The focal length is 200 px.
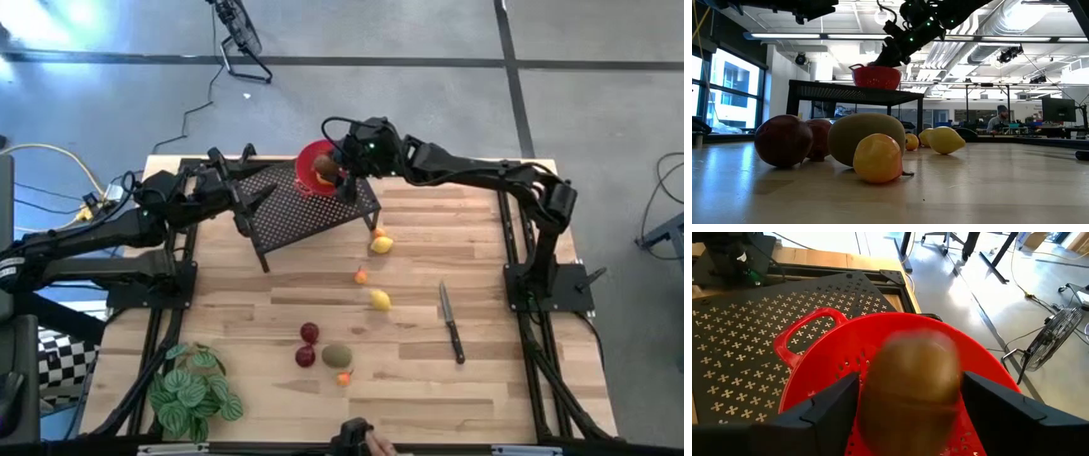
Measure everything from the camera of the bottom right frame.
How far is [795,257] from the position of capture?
52.9cm

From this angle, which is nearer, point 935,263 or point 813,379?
point 813,379

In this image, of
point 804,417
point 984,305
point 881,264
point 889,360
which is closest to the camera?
point 804,417

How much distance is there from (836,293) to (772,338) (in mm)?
102

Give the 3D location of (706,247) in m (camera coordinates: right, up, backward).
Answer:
(-0.340, 0.176, -0.363)

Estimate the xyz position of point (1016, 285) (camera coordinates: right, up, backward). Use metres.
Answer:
(1.602, 0.783, -2.645)

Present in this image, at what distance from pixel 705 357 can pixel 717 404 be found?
0.05 metres

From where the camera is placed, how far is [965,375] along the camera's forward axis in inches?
4.01

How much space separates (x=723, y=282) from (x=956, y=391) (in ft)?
1.63

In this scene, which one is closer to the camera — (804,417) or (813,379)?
(804,417)

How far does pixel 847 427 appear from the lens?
8.6 cm

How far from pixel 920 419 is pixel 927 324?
3.99 inches

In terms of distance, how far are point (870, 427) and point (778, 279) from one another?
18.03 inches

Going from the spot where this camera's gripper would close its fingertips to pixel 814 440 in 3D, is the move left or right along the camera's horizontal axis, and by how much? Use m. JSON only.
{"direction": "left", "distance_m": 0.034}

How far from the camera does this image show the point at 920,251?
102.97 inches

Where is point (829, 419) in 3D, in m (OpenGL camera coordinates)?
(-0.022, -0.025, -0.068)

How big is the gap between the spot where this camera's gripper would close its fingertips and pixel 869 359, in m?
0.06

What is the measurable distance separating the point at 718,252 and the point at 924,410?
19.25 inches

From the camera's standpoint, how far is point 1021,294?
8.226ft

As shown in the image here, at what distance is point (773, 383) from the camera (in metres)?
0.18

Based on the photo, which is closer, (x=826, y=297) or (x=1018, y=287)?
(x=826, y=297)

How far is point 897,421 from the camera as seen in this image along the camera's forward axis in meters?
0.08

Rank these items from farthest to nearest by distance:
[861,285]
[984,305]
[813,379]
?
1. [984,305]
2. [861,285]
3. [813,379]

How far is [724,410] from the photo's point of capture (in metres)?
0.15

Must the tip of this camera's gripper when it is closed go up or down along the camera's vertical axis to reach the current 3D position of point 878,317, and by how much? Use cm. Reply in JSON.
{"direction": "up", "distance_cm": 4.0}

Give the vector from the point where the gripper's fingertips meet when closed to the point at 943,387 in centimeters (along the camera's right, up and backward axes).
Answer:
(0.9, 0.2, 3.0)

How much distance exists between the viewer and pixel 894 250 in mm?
2417
